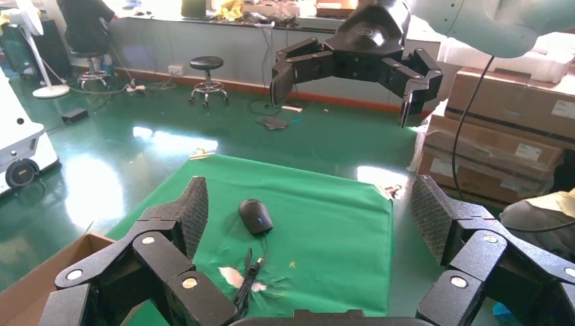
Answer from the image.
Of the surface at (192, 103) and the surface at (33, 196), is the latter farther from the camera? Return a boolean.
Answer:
false
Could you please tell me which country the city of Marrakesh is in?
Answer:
Morocco
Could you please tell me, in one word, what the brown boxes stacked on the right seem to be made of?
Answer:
Cardboard
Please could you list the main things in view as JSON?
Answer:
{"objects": ["computer mouse", "mouse cable", "green cloth", "gripper jaws", "robot arm", "stools", "cardboard boxes"]}
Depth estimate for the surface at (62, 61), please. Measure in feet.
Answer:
12.5
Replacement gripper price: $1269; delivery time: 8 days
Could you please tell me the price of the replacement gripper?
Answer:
$1269
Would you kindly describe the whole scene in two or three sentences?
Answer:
The photo looks into a workshop or lab-like room with a shiny green floor, seen from between the dark jaws of a gripper. A computer mouse with its cable bundled up lies on a green cloth in the middle, and another robot arm with a black gripper reaches in from the top right. Stools, boxes and assorted equipment stand in the background.
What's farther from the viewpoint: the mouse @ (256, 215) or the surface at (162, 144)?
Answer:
surface at (162, 144)
